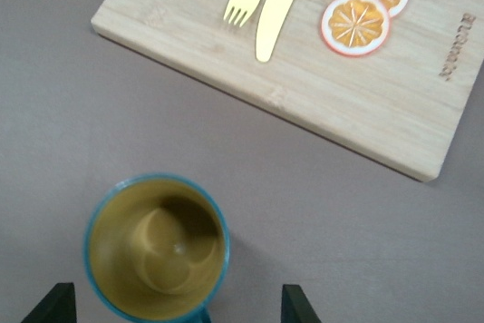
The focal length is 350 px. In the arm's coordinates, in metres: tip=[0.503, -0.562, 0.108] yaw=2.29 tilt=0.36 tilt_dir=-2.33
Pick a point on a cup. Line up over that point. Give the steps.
Cup: pixel (158, 236)
Where the gripper would land: (186, 296)
Gap right in the image ~ -0.028 m
Gap up in the image ~ 0.042 m
Image right, in the arm's axes = (cos(yaw), sin(yaw)) = (cos(2.29), sin(2.29)) = (-0.659, 0.752)
Image up, in the arm's axes = (-sin(yaw), cos(yaw)) = (-0.752, -0.659)
Move = gap right * image right + gap up * image up = -0.028 * (-0.659, 0.752) + 0.042 * (-0.752, -0.659) = (-0.013, -0.049) m
Goal = tip + move = (0.503, -0.562) + (-0.013, -0.049) = (0.490, -0.611) m
Length of the move = sqrt((-0.013)**2 + (-0.049)**2) = 0.051 m
Lined up to begin with (within 0.02 m)? 0.051 >= 0.02, so no
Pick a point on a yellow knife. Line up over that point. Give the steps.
Yellow knife: pixel (276, 4)
Where the gripper would land: (186, 296)
Gap right in the image ~ 0.079 m
Gap up in the image ~ 0.243 m
Image right, in the arm's axes = (cos(yaw), sin(yaw)) = (cos(2.29), sin(2.29)) = (-0.659, 0.752)
Image up, in the arm's axes = (-sin(yaw), cos(yaw)) = (-0.752, -0.659)
Move = gap right * image right + gap up * image up = 0.079 * (-0.659, 0.752) + 0.243 * (-0.752, -0.659) = (-0.235, -0.101) m
Goal = tip + move = (0.503, -0.562) + (-0.235, -0.101) = (0.268, -0.663) m
Length of the move = sqrt((-0.235)**2 + (-0.101)**2) = 0.256 m
Lined up to begin with (within 0.02 m)? 0.256 >= 0.02, so no
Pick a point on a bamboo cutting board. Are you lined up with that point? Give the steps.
Bamboo cutting board: pixel (392, 103)
Where the gripper would land: (186, 296)
Gap right in the image ~ 0.169 m
Gap up in the image ~ 0.146 m
Image right, in the arm's axes = (cos(yaw), sin(yaw)) = (cos(2.29), sin(2.29)) = (-0.659, 0.752)
Image up, in the arm's axes = (-sin(yaw), cos(yaw)) = (-0.752, -0.659)
Move = gap right * image right + gap up * image up = 0.169 * (-0.659, 0.752) + 0.146 * (-0.752, -0.659) = (-0.221, 0.031) m
Goal = tip + move = (0.503, -0.562) + (-0.221, 0.031) = (0.282, -0.531) m
Length of the move = sqrt((-0.221)**2 + 0.031**2) = 0.223 m
Lined up (within 0.02 m)? 0.223 >= 0.02, so no
